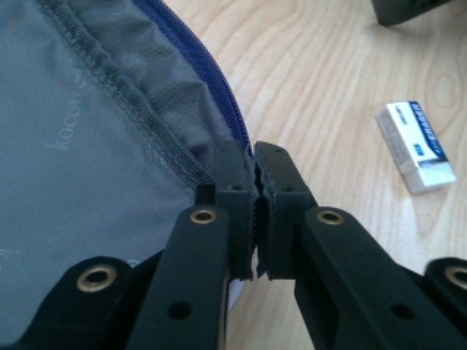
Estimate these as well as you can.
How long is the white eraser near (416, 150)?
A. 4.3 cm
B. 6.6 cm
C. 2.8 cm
A
